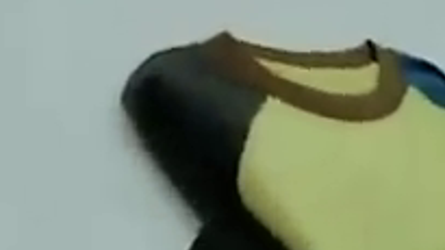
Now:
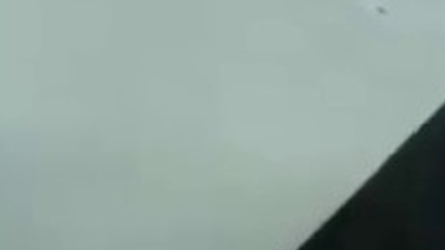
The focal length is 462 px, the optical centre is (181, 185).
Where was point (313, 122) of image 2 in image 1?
out of view
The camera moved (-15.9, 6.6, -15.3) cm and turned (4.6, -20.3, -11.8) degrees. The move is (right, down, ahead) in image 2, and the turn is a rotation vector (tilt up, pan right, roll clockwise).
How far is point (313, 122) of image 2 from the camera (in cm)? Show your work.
In image 1: out of view, so can't triangulate
Depth ≈ 29.8 cm
